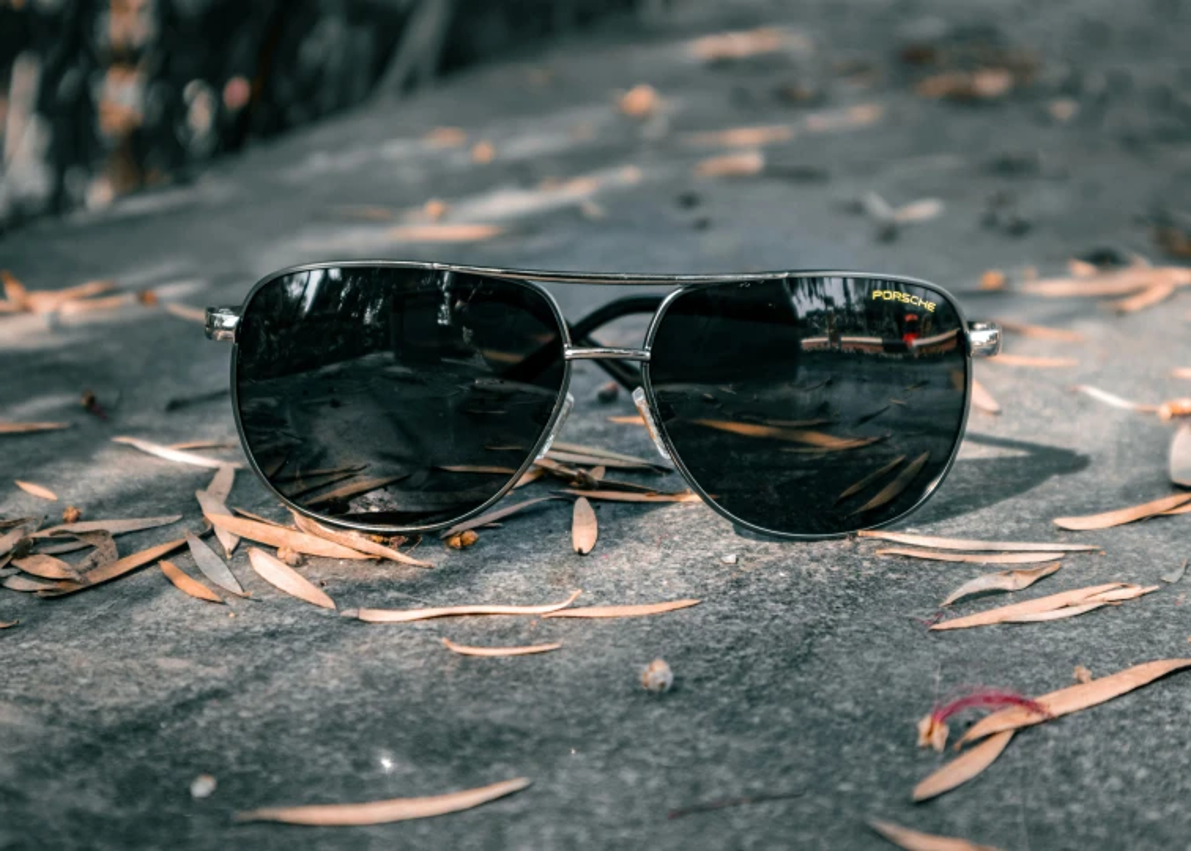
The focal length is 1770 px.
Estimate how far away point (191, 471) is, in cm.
34.9
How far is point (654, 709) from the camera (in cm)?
27.7
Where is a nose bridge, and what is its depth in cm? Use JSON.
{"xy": [605, 353], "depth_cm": 32.0}
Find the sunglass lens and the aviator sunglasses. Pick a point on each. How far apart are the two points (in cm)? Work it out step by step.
Sunglass lens: pixel (396, 390), depth ≈ 32.4 cm
Aviator sunglasses: pixel (503, 382), depth ≈ 32.5 cm
Gap across the image ≈ 2.0 cm
Depth gap = 32.5 - 32.4 = 0.1 cm
Straight-line distance = √(gap across the image² + depth gap²) = √(2.0² + 0.1²) = 2.0 cm
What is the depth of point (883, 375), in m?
0.328
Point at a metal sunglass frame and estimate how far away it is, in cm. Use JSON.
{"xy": [597, 355], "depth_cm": 31.9}
